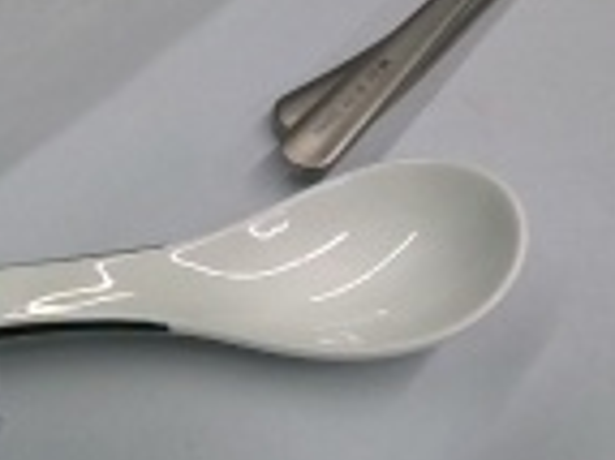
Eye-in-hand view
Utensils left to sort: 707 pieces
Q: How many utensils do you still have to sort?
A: 707 pieces
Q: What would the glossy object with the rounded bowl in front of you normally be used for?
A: It is normally used for scooping up and eating food such as soup.
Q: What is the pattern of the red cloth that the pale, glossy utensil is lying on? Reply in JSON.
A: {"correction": "The surface under the utensil is not a red cloth; it is a plain grey surface."}
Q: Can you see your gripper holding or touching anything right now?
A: No, no clear grip is visible.
Q: Please tell me whether point column 582, row 238 or point column 440, row 419 is farther from the camera.
A: The farther one is point column 582, row 238.
Q: distance from camera to the white spoon @ column 350, row 260?
A: I'd estimate 19.6 cm.
